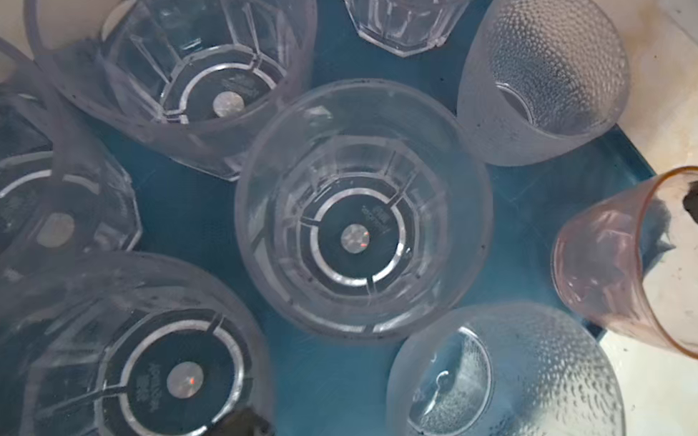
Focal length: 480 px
1. Pixel (x=394, y=33) is how far from the camera in cm? Return JSON.
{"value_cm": 25.9}
2. How far is pixel (x=320, y=277) from the dark teal tray at (x=339, y=432) in cm? Return JSON.
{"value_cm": 6.7}
3. Guess how far the dark teal tray at (x=339, y=432) is from the lens. (in cm) Return JSON.
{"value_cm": 24.4}
4. Please report the distance between the lens and pixel (x=275, y=399). (in cm) Return JSON.
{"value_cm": 24.5}
5. For the log: distance between pixel (x=394, y=33) and pixel (x=530, y=278) in cm? Return JSON.
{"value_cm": 14.8}
6. What's the straight distance from pixel (x=275, y=399) over to pixel (x=398, y=277) in cm? Return JSON.
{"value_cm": 7.4}
7. In three-dimensional space, how far apart are pixel (x=349, y=359) and pixel (x=223, y=407) in cm? Return JSON.
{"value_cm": 5.5}
8. Along the viewing direction, how far away is pixel (x=320, y=277) in cm? Return JSON.
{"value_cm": 25.4}
